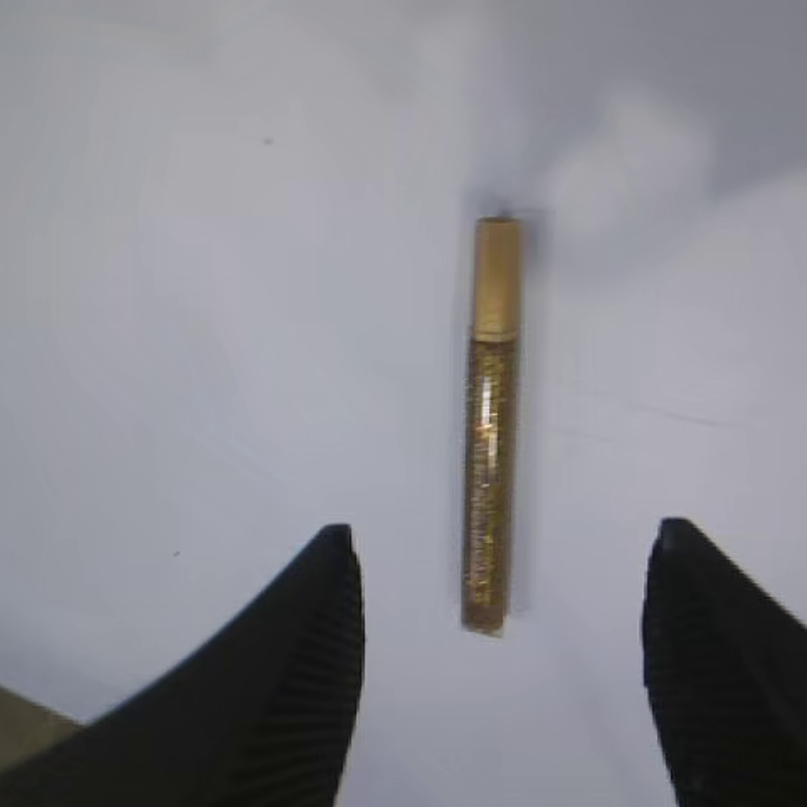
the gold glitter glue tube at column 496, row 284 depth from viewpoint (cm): 22.1
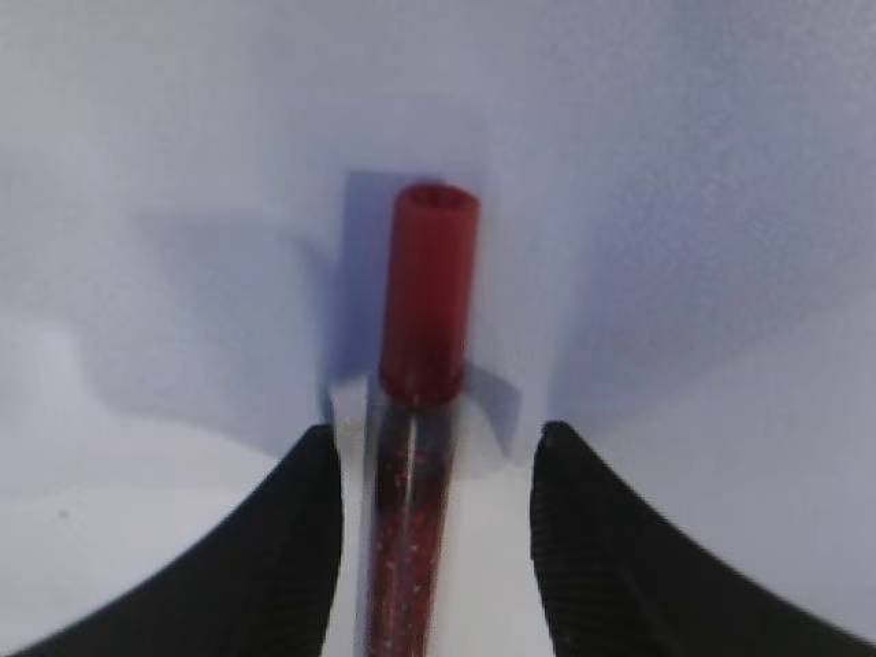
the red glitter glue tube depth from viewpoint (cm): 11.1
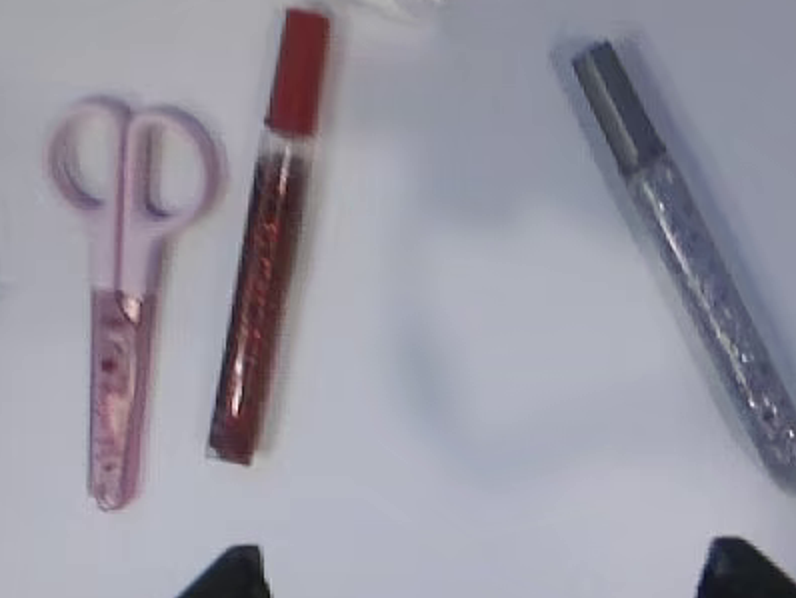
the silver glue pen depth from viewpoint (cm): 25.7
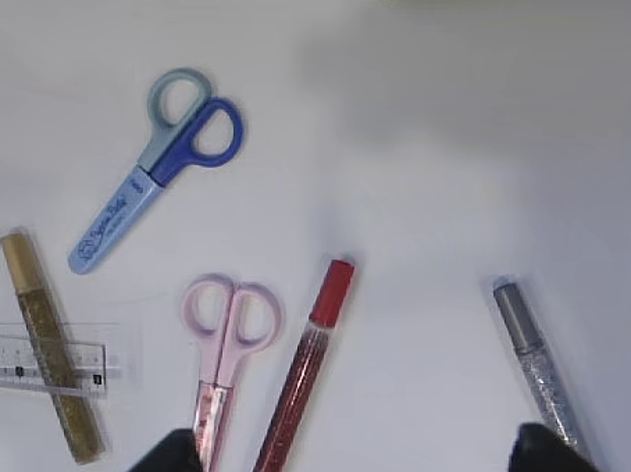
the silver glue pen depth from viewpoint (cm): 31.5
